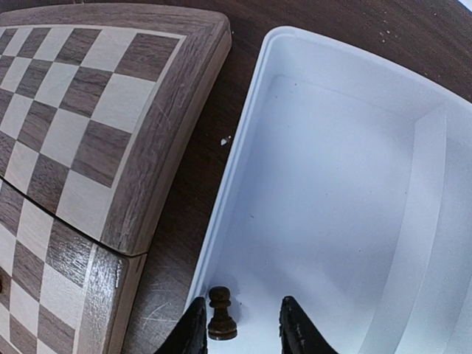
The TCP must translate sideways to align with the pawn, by 1 cm left.
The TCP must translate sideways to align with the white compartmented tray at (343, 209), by 5 cm right.
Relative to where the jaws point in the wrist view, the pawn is 3 cm down.
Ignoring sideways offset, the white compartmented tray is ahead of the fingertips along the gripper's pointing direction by 5 cm.
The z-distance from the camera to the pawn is 11 cm.
